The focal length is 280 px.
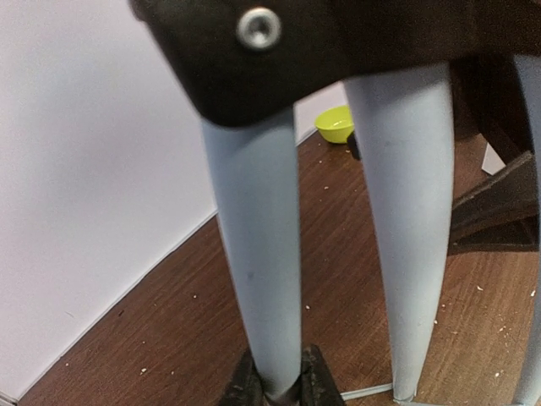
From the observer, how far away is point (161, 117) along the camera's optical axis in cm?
45.3

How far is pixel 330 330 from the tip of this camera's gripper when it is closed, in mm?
228

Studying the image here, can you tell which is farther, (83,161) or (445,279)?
(83,161)

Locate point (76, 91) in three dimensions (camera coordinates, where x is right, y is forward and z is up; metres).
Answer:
(-0.319, 0.347, 0.190)

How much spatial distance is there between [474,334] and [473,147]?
1.132 feet

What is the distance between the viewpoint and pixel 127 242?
0.473 meters

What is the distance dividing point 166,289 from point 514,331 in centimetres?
49.1

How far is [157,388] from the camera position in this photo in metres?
0.305

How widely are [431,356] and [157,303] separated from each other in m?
0.400

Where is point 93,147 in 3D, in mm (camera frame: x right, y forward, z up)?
(-302, 393, 104)

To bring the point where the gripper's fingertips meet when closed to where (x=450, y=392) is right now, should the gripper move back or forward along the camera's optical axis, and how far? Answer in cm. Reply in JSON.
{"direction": "forward", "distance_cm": 10.4}

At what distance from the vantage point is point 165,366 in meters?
0.328

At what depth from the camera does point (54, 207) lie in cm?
37.3

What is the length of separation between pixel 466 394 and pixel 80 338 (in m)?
0.603

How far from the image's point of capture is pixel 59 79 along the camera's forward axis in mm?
322

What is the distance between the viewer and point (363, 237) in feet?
1.242

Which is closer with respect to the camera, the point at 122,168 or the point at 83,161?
the point at 83,161

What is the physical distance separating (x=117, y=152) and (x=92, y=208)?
10.5cm

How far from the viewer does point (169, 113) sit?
0.460 m

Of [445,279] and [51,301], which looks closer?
[445,279]

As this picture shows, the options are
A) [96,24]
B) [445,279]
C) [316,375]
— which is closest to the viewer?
[316,375]

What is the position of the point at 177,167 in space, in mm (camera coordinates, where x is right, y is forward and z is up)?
(-184, 500, 80)

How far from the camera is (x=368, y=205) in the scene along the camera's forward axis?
41.9cm

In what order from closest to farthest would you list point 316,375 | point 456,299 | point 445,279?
point 316,375 < point 456,299 < point 445,279

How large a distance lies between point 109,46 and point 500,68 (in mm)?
502

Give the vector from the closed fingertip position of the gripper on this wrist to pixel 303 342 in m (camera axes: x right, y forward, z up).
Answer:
(0.029, 0.205, -0.095)

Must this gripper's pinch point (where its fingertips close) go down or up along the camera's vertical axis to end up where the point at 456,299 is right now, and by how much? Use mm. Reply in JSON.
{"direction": "down", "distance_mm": 45}
